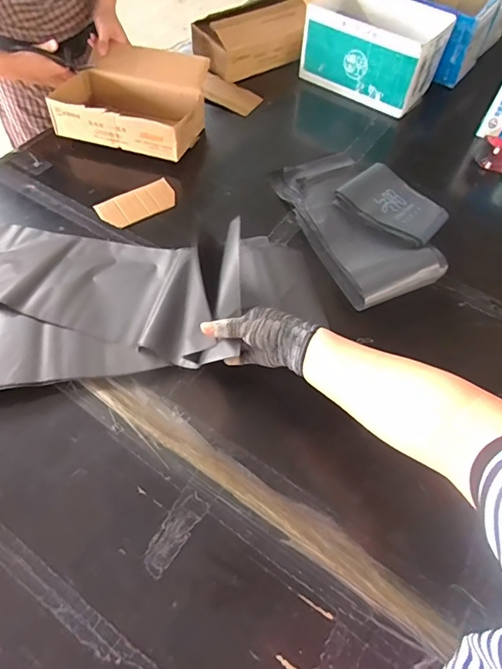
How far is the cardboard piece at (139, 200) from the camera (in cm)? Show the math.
Opposite edges: (100, 219), (174, 189)
Real span ≈ 16.0 cm
Apparent span = √((174 - 100)² + (219 - 189)²) = 80 px
Focal length ≈ 440 px
Distance = focal length × real span / apparent span = 440 × 16.0 / 80 = 88.0 cm
